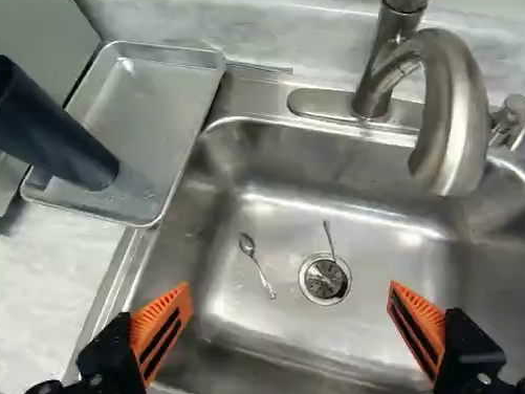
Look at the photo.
Looking at this photo, what's the depth of the drain?
53.7 cm
Where along the depth axis is the small metal spoon near 246,242, counting from the camera?
55.6 cm
Next: the faucet or the tray, which is closer to the camera?
the faucet
How wide is the drain where the fingers would close on it?
10.9 cm
